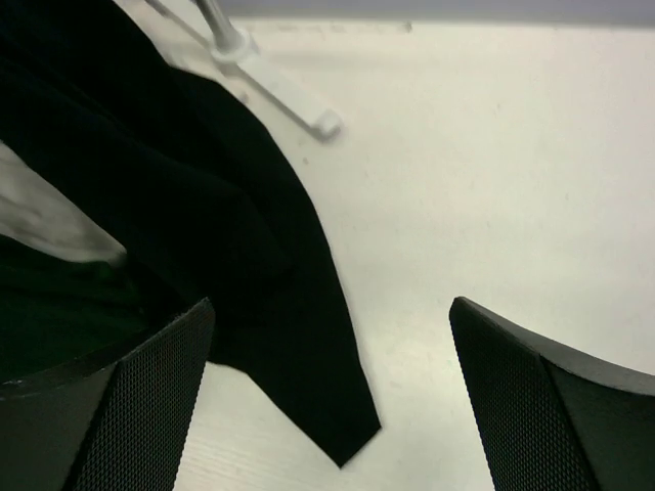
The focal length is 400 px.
distance the surface at (344, 362) and the surface at (381, 118)
Give it in mm. Return JSON.

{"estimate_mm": 272}

Any idea how far the surface at (232, 282) is from the surface at (155, 376)? Give it in mm. Return JSON.

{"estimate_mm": 280}

What's the distance to the surface at (155, 376) from the camera position? Give it in mm. Return JSON.

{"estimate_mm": 104}

Please verify whether the lens is less than 800 mm from the surface at (232, 282). Return JSON.

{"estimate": true}

The surface at (134, 291) and the surface at (26, 194): distance? Give it in mm. Return JSON.

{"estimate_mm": 154}

